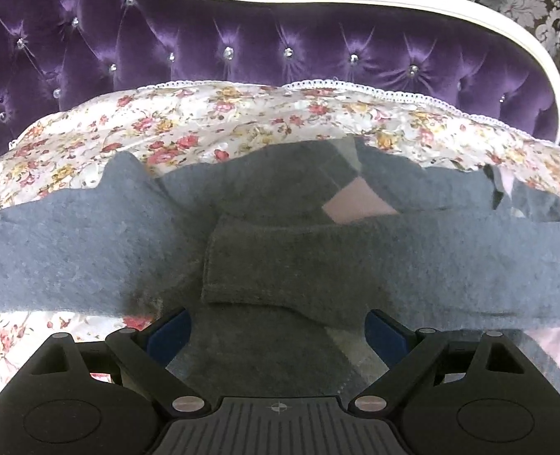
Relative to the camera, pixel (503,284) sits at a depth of 7 in.
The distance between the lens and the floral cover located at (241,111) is 14 in.
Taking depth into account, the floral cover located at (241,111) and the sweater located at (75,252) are 10 in apart.
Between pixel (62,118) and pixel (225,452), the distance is 19 in.
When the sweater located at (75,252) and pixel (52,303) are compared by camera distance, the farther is the sweater located at (75,252).
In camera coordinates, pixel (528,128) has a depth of 17 in.
